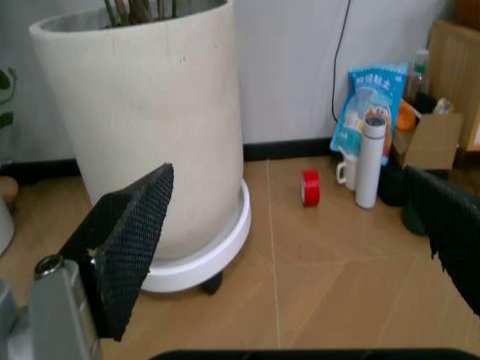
The white bottle at pixel (x=371, y=153) is approximately 64 mm in width.
Looking through the camera, the white bottle at pixel (x=371, y=153) is about 821 mm away.
The picture puts the red tape roll at pixel (x=311, y=180) at a depth of 880 mm.
